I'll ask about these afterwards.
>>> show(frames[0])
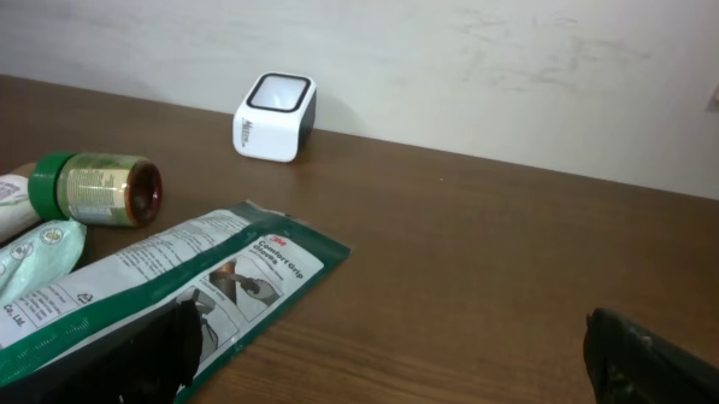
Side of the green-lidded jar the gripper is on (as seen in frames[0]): right
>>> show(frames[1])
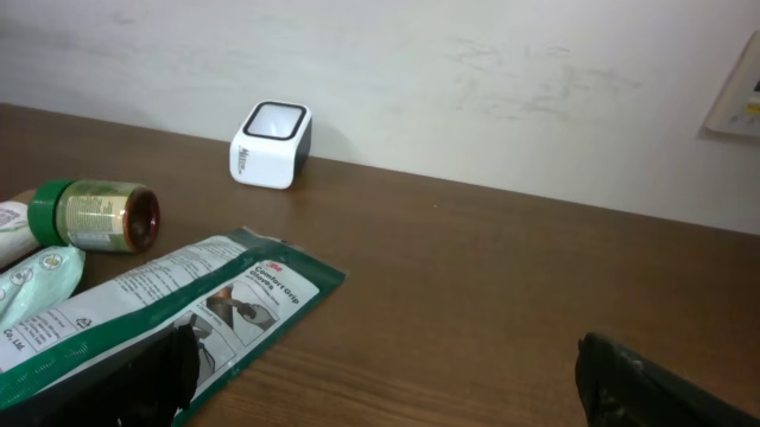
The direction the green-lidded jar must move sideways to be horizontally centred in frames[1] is right.
